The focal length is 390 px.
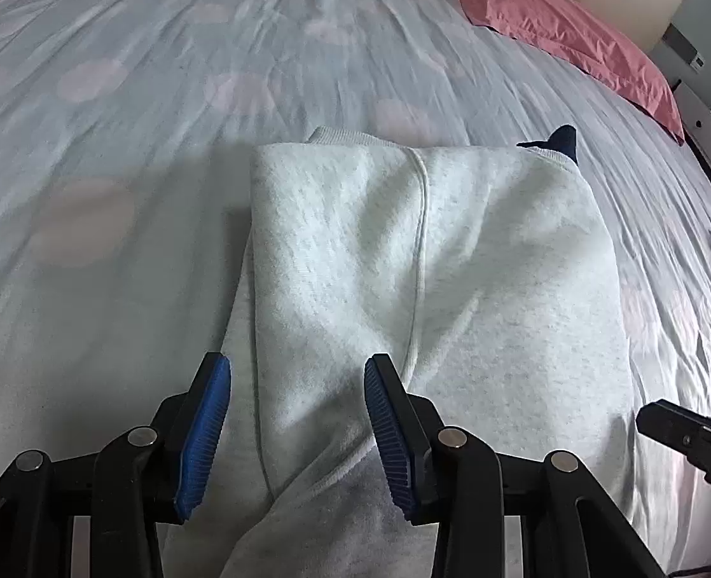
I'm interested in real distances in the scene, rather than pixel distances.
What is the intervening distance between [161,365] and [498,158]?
20.9cm

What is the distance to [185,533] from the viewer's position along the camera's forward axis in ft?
0.387

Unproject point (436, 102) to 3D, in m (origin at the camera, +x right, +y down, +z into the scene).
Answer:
(0.081, -0.172, 0.334)

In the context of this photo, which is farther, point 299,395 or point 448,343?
point 448,343

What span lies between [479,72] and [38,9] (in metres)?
0.595

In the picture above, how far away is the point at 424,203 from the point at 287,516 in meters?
0.142

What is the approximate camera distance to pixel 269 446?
127 mm

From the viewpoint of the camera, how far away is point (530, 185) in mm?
211

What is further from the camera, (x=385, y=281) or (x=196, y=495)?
(x=385, y=281)

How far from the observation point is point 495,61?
18.10 inches

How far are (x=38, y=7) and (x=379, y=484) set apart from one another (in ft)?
2.090

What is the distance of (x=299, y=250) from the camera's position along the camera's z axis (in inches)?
6.01

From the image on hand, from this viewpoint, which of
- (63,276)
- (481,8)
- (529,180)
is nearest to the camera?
(63,276)

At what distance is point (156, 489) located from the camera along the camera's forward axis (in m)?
0.060

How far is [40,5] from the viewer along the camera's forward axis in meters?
0.295

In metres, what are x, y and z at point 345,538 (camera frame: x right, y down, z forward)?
(0.000, 0.082, 0.110)

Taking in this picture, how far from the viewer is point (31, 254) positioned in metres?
0.152

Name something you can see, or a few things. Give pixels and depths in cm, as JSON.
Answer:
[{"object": "sweatshirt", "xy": [430, 289], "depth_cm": 16.8}, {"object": "spotted bedsheet", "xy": [42, 149], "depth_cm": 18.7}]
